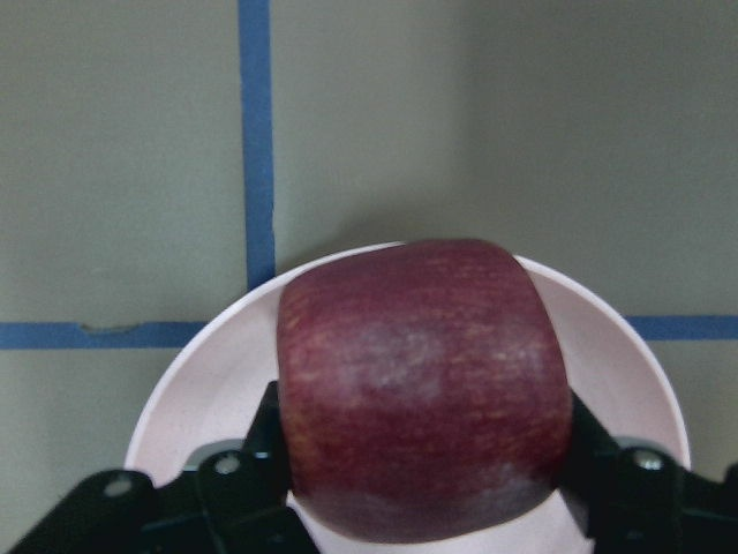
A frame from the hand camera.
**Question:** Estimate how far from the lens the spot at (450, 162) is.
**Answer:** 7.4 in.

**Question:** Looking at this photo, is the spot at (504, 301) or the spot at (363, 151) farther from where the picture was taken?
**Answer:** The spot at (363, 151).

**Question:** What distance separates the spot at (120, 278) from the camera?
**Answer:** 7.3 in.

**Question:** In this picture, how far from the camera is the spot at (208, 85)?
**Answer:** 6.9 in.

